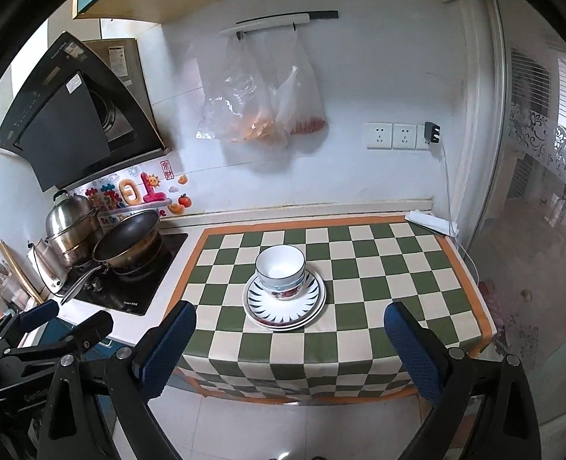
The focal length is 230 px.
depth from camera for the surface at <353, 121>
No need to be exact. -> 64 cm
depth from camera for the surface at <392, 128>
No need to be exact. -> 63 cm
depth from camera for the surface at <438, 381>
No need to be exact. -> 6 cm
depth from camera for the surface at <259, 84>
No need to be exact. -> 50 cm
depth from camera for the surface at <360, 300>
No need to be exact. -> 54 cm
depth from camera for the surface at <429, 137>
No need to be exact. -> 58 cm
